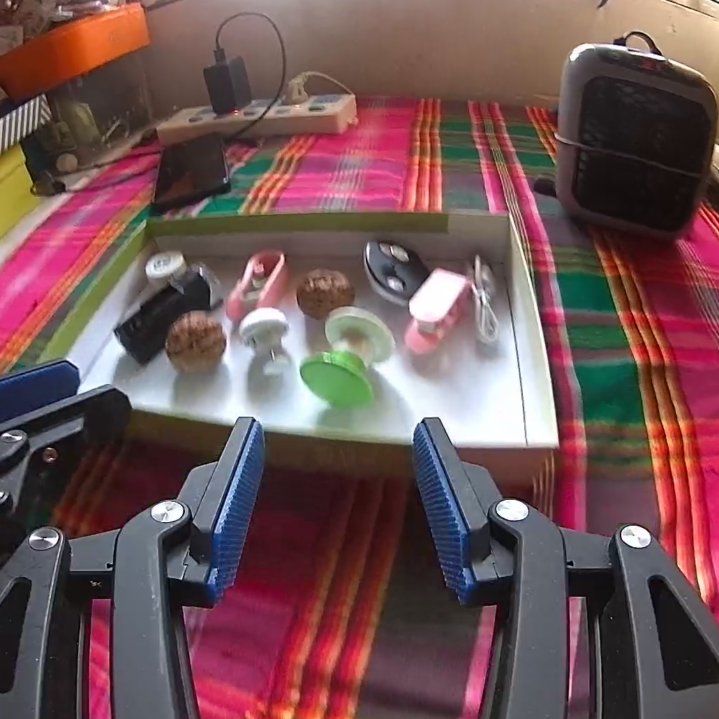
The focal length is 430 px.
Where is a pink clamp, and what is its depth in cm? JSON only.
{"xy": [261, 285], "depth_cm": 24.2}
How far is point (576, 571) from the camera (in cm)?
6.1
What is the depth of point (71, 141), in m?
0.503
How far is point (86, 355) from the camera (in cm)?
22.4
